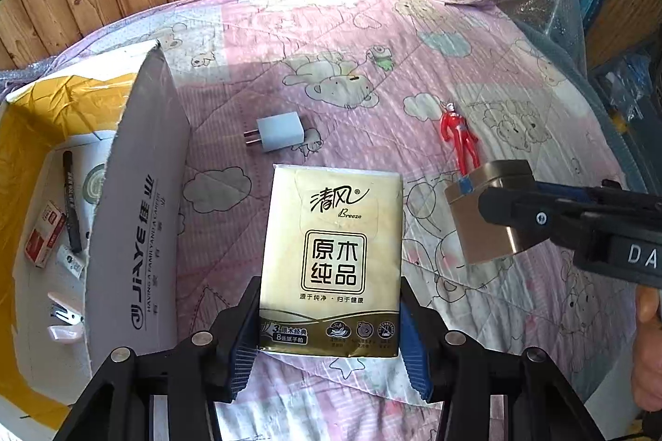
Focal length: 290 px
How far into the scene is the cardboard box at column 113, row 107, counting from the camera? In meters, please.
0.218 m

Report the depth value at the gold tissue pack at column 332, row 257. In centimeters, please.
10.3 cm

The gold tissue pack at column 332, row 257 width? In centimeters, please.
5.0 cm

